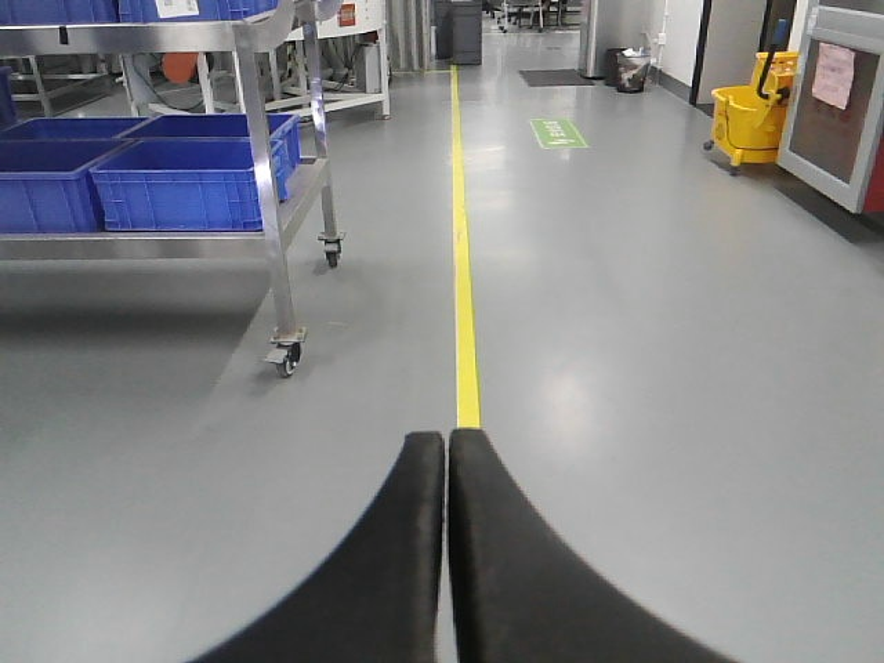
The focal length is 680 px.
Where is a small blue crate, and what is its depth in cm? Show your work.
Location: (160, 185)
Opposite edges: (97, 185), (256, 185)
Size in pixels = 256 - 97 = 159 px
Actual size ~ 39.9 cm
Depth = focal length * actual size / size in pixels = 680 * 39.9 / 159 = 170.6 cm
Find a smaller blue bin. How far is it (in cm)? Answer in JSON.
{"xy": [42, 127], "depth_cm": 226.9}
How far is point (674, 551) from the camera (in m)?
1.284
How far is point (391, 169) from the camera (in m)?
3.653
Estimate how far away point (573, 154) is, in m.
3.812
